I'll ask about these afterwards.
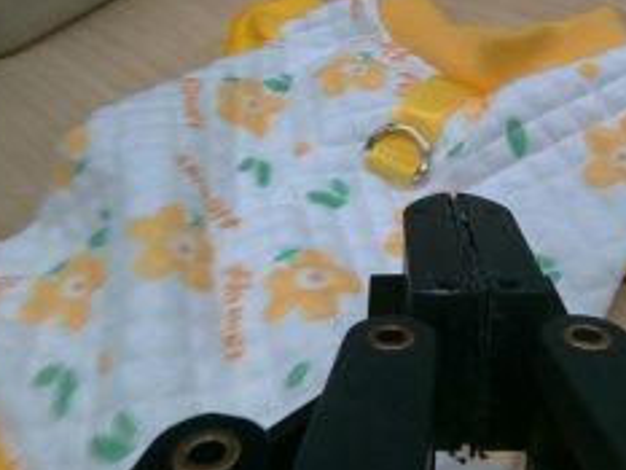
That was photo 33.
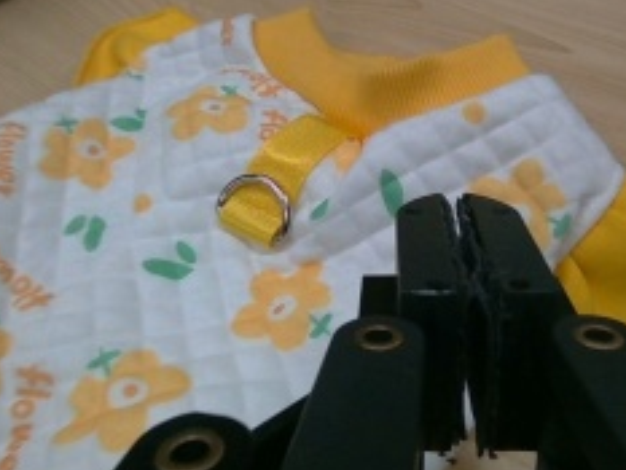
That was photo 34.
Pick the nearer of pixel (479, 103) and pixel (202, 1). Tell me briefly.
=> Pixel (479, 103), I think.
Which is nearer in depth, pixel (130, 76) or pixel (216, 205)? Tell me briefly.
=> Pixel (216, 205), by the look of it.
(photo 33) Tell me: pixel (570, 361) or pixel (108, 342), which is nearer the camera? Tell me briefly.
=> That would be pixel (570, 361).
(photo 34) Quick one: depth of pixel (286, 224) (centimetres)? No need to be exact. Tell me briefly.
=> I'd say 17 cm.
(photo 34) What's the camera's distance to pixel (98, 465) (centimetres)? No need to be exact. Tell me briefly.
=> 14 cm or so.
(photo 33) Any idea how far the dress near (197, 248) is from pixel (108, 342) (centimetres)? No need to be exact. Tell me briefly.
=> Around 4 cm, point to point.
